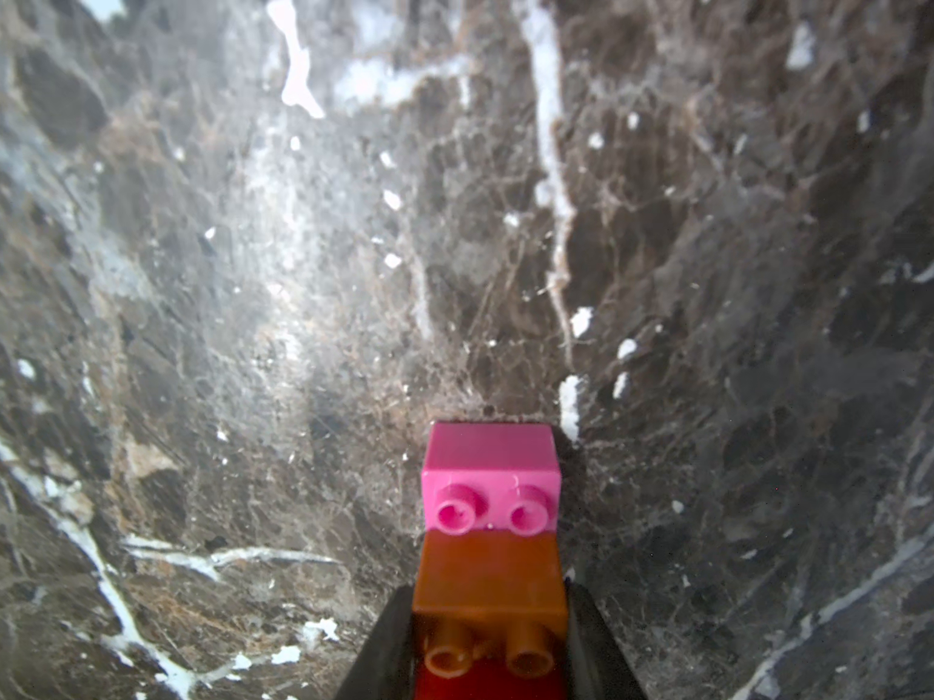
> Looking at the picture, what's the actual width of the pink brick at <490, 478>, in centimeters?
3 centimeters
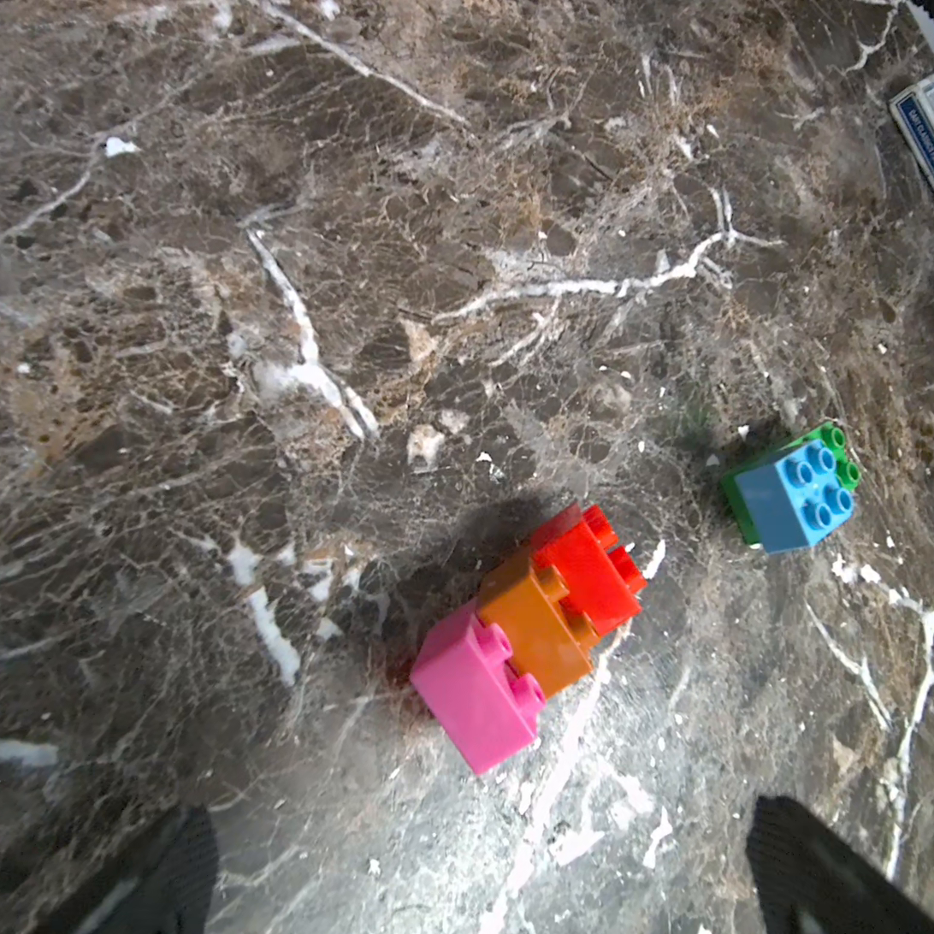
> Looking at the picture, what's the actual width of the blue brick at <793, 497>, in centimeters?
4 centimeters
